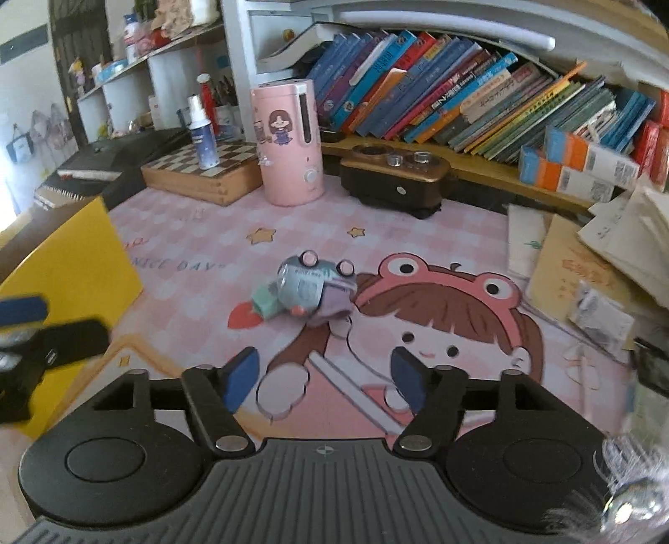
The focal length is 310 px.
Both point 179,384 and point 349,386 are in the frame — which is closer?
point 179,384

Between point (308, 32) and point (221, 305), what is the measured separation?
438 millimetres

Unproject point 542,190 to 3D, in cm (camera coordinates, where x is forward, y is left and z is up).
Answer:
(33.4, -29.9, 11.8)

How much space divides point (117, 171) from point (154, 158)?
11.2 centimetres

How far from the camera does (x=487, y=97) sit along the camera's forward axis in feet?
1.174

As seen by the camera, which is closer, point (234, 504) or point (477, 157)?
point (234, 504)

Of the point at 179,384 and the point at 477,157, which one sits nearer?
the point at 179,384

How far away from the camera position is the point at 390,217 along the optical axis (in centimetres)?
37.3

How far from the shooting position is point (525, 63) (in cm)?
30.1

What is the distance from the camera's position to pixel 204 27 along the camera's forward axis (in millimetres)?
439

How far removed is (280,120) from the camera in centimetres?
34.0

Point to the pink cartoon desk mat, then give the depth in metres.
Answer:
(418, 250), 0.320 metres

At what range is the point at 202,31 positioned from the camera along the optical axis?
18.54 inches

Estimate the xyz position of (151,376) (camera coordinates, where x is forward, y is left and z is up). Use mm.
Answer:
(227, 144, -83)

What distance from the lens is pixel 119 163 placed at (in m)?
0.630

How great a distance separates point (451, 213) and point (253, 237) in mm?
250

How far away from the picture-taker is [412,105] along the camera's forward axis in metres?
0.426

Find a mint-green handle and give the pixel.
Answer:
[265, 303]

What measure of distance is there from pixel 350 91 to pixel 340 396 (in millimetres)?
481
